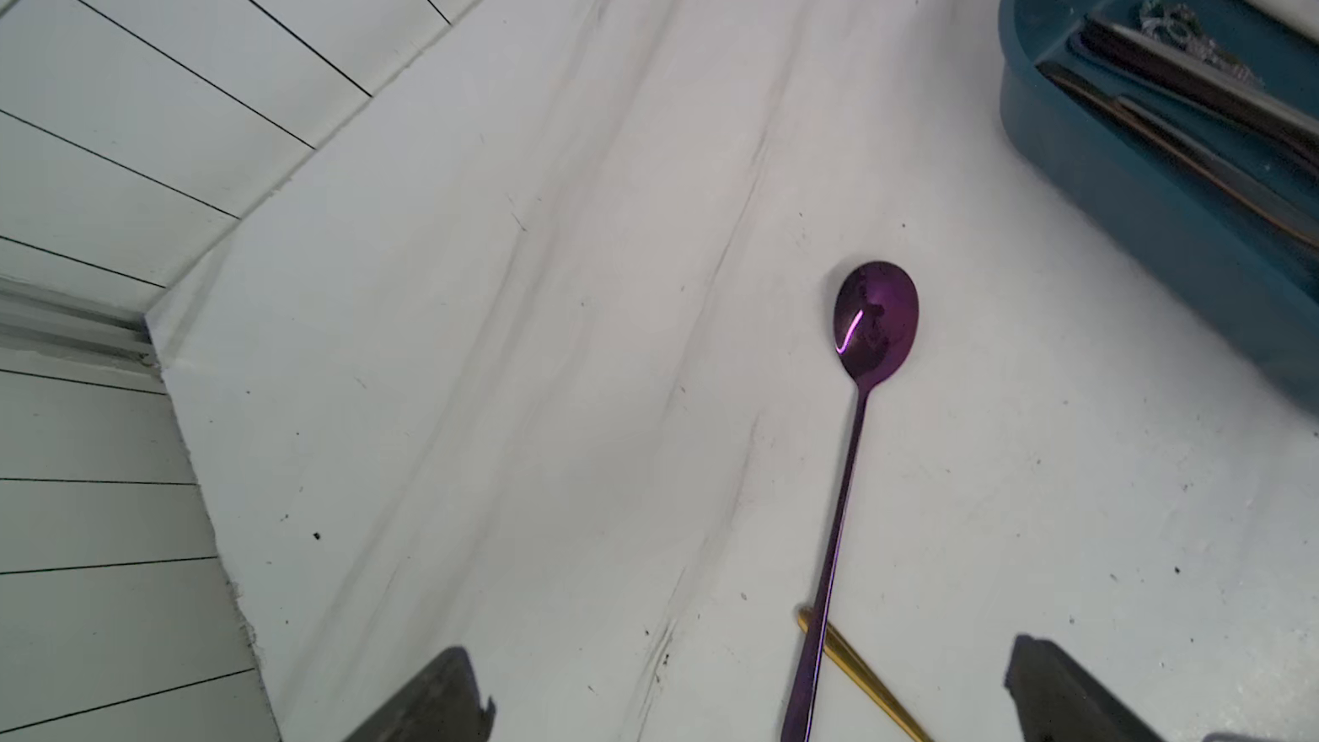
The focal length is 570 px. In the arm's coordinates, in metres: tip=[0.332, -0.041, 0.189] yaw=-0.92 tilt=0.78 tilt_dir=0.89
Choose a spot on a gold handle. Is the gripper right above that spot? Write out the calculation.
Gold handle: at (835, 646)
Going straight down, the gripper lands at: (817, 573)
Offset right in the image ≈ 0.006 m
Offset up in the image ≈ -0.028 m
Image right, in the arm's axes = (cos(yaw), sin(yaw)) = (cos(-0.92), sin(-0.92)) = (0.606, -0.796)
Image up, in the arm's axes = (-sin(yaw), cos(yaw)) = (0.796, 0.606)
Move = offset right × image right + offset up × image up = 0.006 × (0.606, -0.796) + (-0.028) × (0.796, 0.606) = (-0.019, -0.022) m
New position = tip + move = (0.332, -0.041) + (-0.019, -0.022) = (0.313, -0.063) m
Length of the move = √((-0.019)² + (-0.022)²) = 0.029 m
Lined up (within 0.02 m)? 0.029 ≥ 0.02, so no
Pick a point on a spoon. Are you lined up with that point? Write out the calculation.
Spoon: at (875, 309)
Going straight down, the gripper lands at: (817, 573)
Offset right in the image ≈ 0.034 m
Offset up in the image ≈ 0.107 m
Image right, in the arm's axes = (cos(yaw), sin(yaw)) = (cos(-0.92), sin(-0.92)) = (0.606, -0.796)
Image up, in the arm's axes = (-sin(yaw), cos(yaw)) = (0.796, 0.606)
Move = offset right × image right + offset up × image up = 0.034 × (0.606, -0.796) + 0.107 × (0.796, 0.606) = (0.106, 0.038) m
New position = tip + move = (0.332, -0.041) + (0.106, 0.038) = (0.438, -0.003) m
Length of the move = √(0.106² + 0.038²) = 0.113 m
Lined up (within 0.02 m)? 0.113 ≥ 0.02, so no
